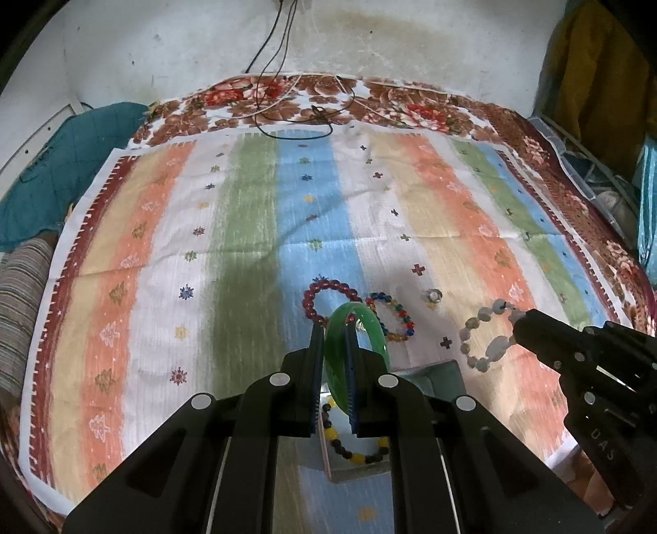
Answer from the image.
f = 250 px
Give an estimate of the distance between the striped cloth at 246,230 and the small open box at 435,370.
32.5 cm.
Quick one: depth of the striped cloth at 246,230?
37.5 cm.
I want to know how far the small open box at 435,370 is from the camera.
23.5 cm.
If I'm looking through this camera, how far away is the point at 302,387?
7.8 cm.
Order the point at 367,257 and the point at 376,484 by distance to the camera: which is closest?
The point at 376,484.
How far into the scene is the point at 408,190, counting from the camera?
46.5 cm.
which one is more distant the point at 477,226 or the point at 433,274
The point at 477,226.
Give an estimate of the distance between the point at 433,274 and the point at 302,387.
32.0 cm.
